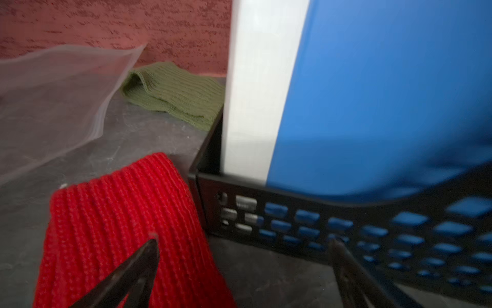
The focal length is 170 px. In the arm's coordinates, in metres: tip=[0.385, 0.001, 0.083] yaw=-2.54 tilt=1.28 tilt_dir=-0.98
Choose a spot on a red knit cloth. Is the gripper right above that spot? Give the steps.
Red knit cloth: at (120, 226)
Spot straight below the gripper: (242, 284)
Gap right in the image ≈ -0.108 m
Gap up in the image ≈ 0.033 m
Image right, in the arm's axes = (cos(yaw), sin(yaw)) = (cos(-2.54), sin(-2.54)) = (-0.824, -0.566)
Image up, in the arm's axes = (-sin(yaw), cos(yaw)) = (0.566, -0.824)
Move = gap right × image right + gap up × image up = -0.108 × (-0.824, -0.566) + 0.033 × (0.566, -0.824) = (0.108, 0.034) m
Goal = tip + move = (0.385, 0.001) + (0.108, 0.034) = (0.493, 0.035) m
Length of the move = √(0.108² + 0.034²) = 0.113 m
Lined up (within 0.02 m)? 0.113 ≥ 0.02, so no
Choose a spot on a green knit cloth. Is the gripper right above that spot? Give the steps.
Green knit cloth: at (175, 93)
Spot straight below the gripper: (242, 284)
Gap right in the image ≈ -0.121 m
Gap up in the image ≈ 0.252 m
Image right, in the arm's axes = (cos(yaw), sin(yaw)) = (cos(-2.54), sin(-2.54)) = (-0.824, -0.566)
Image up, in the arm's axes = (-sin(yaw), cos(yaw)) = (0.566, -0.824)
Move = gap right × image right + gap up × image up = -0.121 × (-0.824, -0.566) + 0.252 × (0.566, -0.824) = (0.242, -0.139) m
Goal = tip + move = (0.385, 0.001) + (0.242, -0.139) = (0.627, -0.138) m
Length of the move = √(0.242² + (-0.139)²) = 0.279 m
Lined up (within 0.02 m)? 0.279 ≥ 0.02, so no
